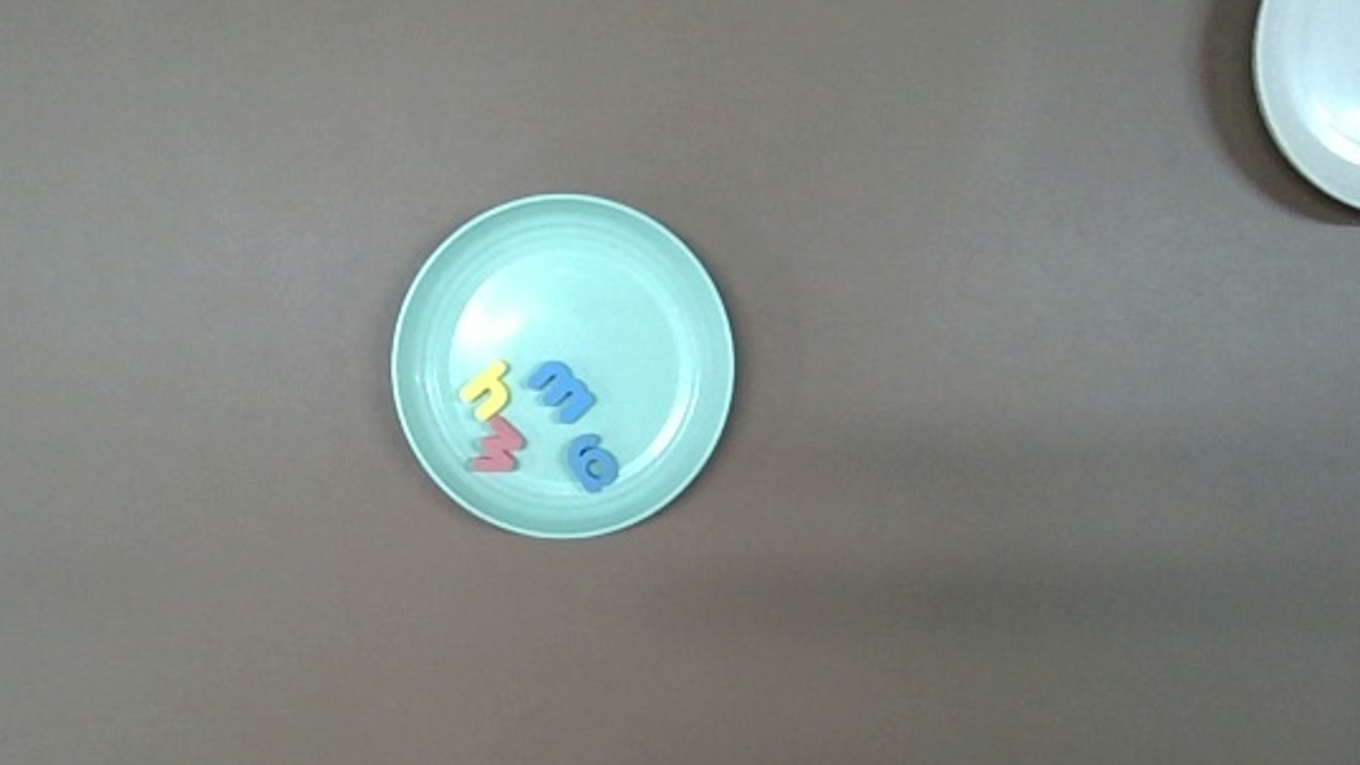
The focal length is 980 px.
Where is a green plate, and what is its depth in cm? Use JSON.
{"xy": [579, 278], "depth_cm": 58.3}
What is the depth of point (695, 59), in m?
0.570
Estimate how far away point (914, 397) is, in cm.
58.9
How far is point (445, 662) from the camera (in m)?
0.621
